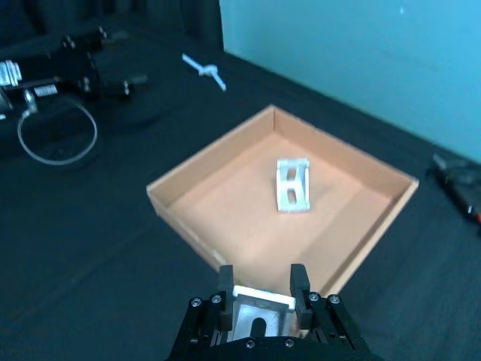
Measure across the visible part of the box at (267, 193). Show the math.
Real span ≈ 20.3 cm
Edge pixels: (200, 151), (366, 256)
Apparent span = √((366 − 200)² + (256 − 151)²) = 196 px
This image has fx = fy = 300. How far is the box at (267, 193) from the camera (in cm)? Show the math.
Depth = focal length × real span ÷ apparent span = 300 × 20.3 ÷ 196 = 31.1 cm
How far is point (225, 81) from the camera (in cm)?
51.8
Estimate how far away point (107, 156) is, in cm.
39.8
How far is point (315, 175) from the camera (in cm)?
36.7
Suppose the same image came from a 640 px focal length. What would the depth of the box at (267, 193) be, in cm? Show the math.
Depth = focal length × real span ÷ apparent span = 640 × 20.3 ÷ 196 = 66.3 cm
